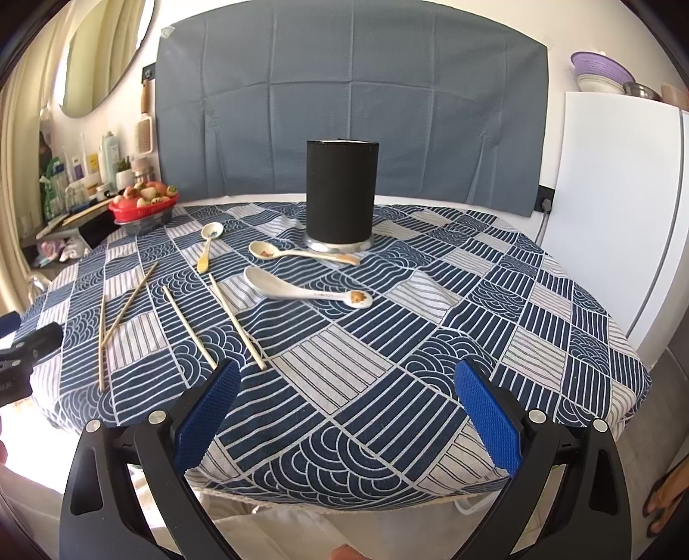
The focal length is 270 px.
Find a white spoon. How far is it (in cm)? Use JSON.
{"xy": [259, 278], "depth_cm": 27.2}
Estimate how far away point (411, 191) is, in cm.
66.3
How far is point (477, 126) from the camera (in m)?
0.546
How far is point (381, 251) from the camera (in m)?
0.397
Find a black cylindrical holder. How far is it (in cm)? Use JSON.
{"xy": [340, 168], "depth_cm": 32.6}
